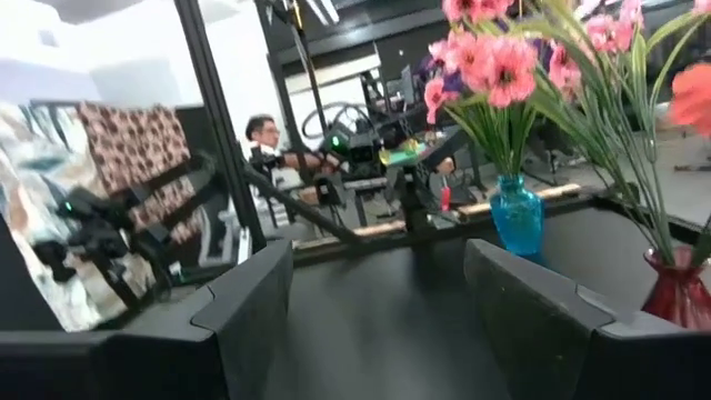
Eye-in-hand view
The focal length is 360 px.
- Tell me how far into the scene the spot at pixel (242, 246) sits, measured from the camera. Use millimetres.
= 774
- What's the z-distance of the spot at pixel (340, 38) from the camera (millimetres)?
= 4319
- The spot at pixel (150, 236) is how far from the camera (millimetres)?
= 844
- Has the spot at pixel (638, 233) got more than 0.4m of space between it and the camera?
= Yes
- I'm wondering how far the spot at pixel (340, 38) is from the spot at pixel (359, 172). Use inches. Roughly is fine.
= 161
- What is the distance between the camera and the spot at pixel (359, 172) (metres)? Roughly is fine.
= 0.69
